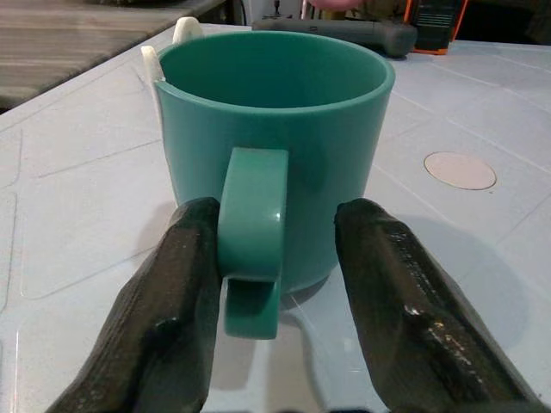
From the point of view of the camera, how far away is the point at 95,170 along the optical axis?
241mm

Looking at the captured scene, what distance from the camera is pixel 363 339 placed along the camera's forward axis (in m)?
0.076

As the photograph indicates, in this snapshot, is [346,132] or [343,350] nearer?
[346,132]

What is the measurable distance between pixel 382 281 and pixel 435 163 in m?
0.218

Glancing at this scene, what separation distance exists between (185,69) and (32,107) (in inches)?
10.11

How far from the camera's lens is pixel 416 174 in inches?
9.62

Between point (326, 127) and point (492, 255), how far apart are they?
5.67 inches

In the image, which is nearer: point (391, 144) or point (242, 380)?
point (242, 380)

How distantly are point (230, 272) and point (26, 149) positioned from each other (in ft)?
0.852

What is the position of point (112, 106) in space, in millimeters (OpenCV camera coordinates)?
(-149, -89, 324)

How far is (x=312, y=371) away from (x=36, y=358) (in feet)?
0.359

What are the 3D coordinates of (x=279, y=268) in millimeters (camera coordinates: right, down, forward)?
(1, 15, 78)

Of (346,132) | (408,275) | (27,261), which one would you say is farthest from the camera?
(27,261)

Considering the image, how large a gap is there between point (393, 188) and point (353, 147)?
0.130 metres

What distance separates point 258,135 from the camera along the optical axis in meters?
0.095

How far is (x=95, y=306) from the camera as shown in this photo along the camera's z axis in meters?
0.158

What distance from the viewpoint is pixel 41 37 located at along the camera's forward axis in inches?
19.52

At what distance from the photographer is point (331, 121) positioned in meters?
0.098

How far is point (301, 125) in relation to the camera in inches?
3.73

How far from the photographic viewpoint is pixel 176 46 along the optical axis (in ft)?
0.449

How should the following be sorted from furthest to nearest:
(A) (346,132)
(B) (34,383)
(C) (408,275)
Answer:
(B) (34,383)
(A) (346,132)
(C) (408,275)

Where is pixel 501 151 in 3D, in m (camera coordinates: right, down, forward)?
(0.178, -0.039, 0.271)
